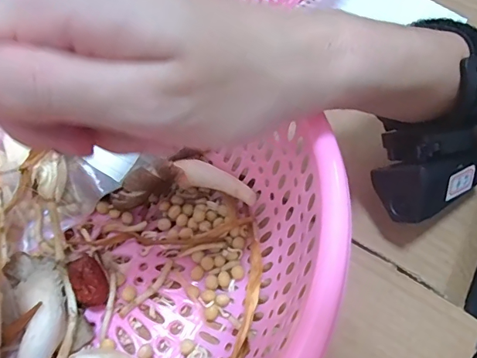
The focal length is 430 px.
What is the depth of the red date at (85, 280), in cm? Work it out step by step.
Opposite edges: (82, 254), (100, 307)
Actual size: about 2.8 cm
Size in pixels = sqrt((100 - 82)^2 + (307 - 254)^2) = 56 px
Distance = focal length * actual size / size in pixels = 430 * 2.8 / 56 = 21.5 cm
